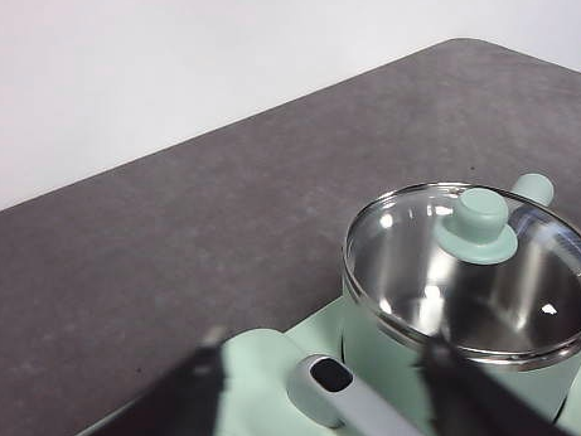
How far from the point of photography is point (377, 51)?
3.008ft

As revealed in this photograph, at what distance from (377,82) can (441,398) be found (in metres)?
0.831

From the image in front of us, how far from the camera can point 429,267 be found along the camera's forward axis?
36.9 cm

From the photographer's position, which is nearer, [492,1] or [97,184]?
[97,184]

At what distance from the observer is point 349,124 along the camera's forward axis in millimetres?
784

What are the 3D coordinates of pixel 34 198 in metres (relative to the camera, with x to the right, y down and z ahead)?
(-0.284, -0.022, 0.659)

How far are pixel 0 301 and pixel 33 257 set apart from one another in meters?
0.060

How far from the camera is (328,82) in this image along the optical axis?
0.877m

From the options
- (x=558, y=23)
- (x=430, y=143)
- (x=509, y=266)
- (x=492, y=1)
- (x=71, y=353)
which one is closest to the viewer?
(x=509, y=266)

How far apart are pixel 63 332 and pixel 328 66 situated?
21.46 inches

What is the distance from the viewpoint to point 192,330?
49.8 centimetres

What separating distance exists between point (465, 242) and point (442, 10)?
2.496ft

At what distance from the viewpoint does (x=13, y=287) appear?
547 mm

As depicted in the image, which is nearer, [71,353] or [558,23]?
[71,353]

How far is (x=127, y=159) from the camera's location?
716 mm

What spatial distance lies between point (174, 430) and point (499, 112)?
801 mm

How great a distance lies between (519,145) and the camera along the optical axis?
2.408 ft

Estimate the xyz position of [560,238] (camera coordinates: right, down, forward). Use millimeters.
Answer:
(177, 14, 368)

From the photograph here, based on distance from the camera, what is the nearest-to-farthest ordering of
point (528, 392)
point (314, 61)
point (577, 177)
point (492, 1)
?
1. point (528, 392)
2. point (577, 177)
3. point (314, 61)
4. point (492, 1)

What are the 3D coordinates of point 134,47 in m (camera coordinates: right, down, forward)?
(-0.173, -0.190, 0.652)

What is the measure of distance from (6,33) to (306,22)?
38.5cm

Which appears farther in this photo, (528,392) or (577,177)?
(577,177)

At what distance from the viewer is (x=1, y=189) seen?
633 millimetres
